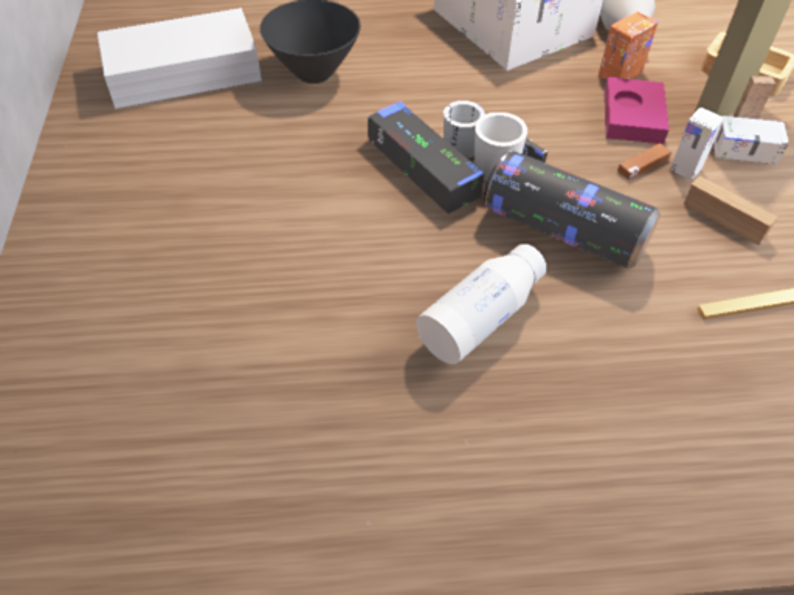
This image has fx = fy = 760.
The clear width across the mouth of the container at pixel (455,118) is 2.9 centimeters.
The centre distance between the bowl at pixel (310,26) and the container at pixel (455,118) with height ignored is 18.3 centimeters.
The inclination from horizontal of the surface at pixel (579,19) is 90°.
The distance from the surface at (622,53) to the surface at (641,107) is 6.3 centimeters.
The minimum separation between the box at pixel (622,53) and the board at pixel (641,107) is 0.8 centimeters.
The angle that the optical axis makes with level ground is 52°.
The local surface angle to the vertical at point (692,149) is 0°.
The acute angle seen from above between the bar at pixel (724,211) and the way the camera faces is 48°.
